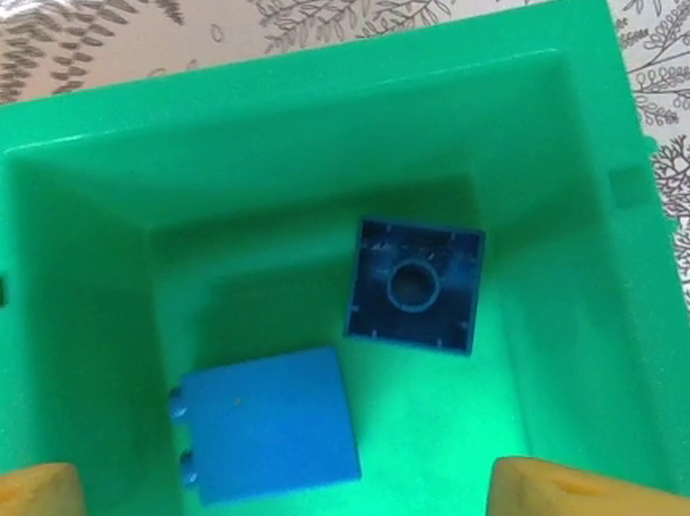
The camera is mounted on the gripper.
Operator: how much the gripper must go left-right, up-down and front-back for touching the green bin located at [560, 191]? (in m)
Robot: The move is 0.053 metres to the right, 0.033 metres up and 0.042 metres forward.
